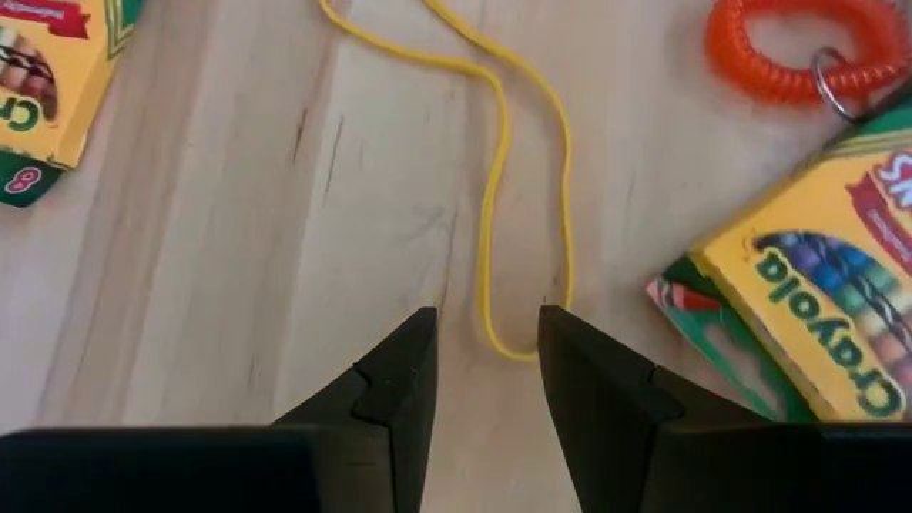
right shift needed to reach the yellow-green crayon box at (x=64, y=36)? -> no
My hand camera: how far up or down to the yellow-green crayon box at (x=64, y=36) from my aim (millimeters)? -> That's 69 mm up, gripper frame.
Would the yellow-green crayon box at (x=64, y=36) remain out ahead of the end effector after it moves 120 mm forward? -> no
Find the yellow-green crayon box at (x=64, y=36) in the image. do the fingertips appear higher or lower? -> In the image, the fingertips appear lower than the yellow-green crayon box at (x=64, y=36).
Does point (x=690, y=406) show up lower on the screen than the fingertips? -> Yes.
